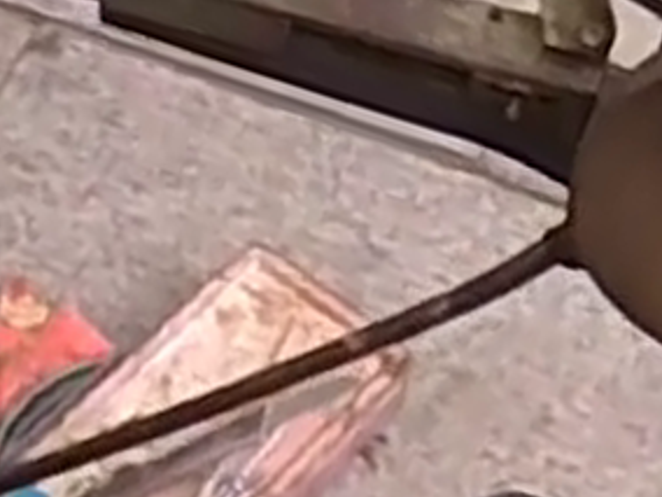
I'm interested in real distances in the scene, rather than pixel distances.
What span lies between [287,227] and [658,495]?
0.285 metres

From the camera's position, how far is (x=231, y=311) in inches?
40.67

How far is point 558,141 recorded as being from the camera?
1.846 ft

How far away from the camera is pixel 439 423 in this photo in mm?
1049

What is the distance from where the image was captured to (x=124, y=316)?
1.085 metres

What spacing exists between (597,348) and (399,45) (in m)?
0.539

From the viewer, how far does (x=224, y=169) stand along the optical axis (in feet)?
3.794

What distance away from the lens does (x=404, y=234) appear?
3.766 feet

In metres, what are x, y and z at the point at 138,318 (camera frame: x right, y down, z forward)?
(-0.116, 0.042, 1.086)

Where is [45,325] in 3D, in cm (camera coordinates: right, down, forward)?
(-16.1, 4.4, 102.1)

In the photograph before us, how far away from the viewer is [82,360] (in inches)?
39.84

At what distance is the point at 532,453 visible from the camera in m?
1.043

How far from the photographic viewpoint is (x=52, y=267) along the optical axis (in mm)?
1110

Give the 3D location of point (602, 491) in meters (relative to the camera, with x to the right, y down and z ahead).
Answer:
(0.156, 0.140, 1.031)
